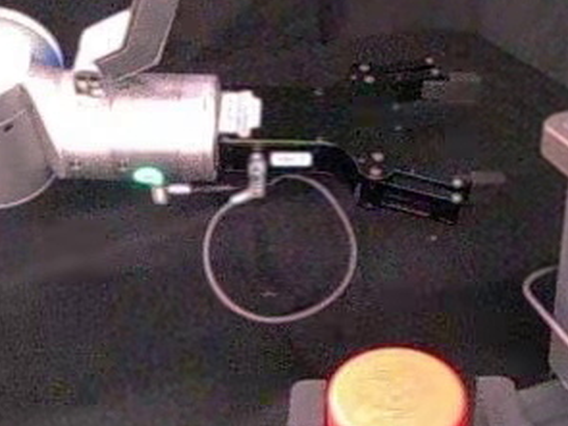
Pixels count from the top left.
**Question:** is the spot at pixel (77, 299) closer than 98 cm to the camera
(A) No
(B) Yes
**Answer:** B

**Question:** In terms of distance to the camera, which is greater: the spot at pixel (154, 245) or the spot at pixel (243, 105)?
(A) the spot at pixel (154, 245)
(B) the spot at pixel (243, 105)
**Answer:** A

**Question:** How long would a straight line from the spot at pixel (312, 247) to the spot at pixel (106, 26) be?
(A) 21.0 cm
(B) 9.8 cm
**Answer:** A

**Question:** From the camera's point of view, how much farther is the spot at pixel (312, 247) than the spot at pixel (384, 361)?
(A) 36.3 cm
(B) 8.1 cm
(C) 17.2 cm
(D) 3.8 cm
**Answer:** A

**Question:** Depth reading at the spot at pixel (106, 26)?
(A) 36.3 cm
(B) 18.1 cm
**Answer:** A

